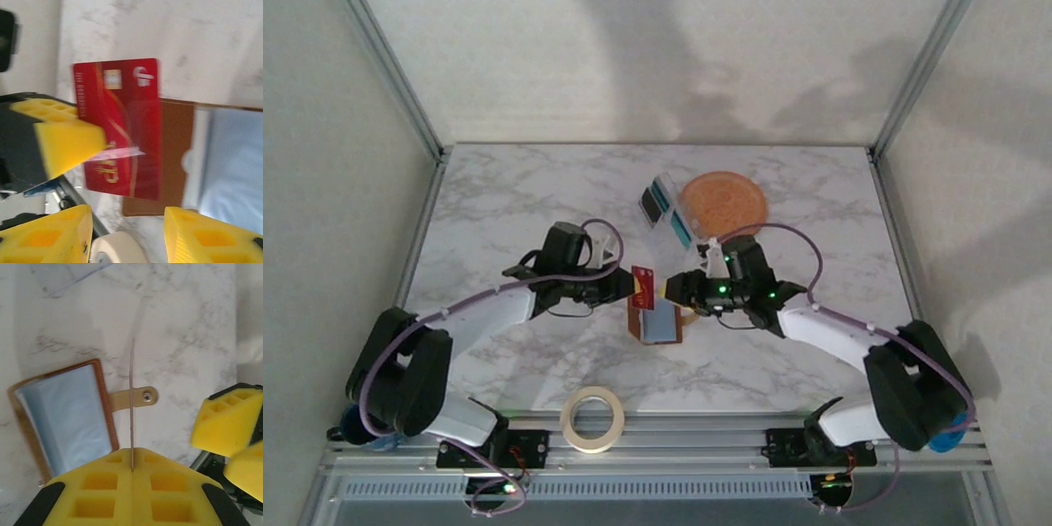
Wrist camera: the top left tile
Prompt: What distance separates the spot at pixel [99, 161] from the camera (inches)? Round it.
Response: I'd estimate 6 inches.

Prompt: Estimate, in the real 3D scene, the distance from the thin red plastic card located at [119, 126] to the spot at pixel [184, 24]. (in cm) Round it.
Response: Somewhere around 16 centimetres.

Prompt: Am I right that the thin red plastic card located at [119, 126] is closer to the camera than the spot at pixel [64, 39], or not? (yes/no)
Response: Yes.

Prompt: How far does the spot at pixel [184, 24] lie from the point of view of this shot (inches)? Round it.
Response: 9 inches from the camera.

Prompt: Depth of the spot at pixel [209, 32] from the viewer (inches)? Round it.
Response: About 8 inches.

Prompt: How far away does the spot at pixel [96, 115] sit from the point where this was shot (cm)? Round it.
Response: The spot at pixel [96, 115] sits about 13 centimetres away.

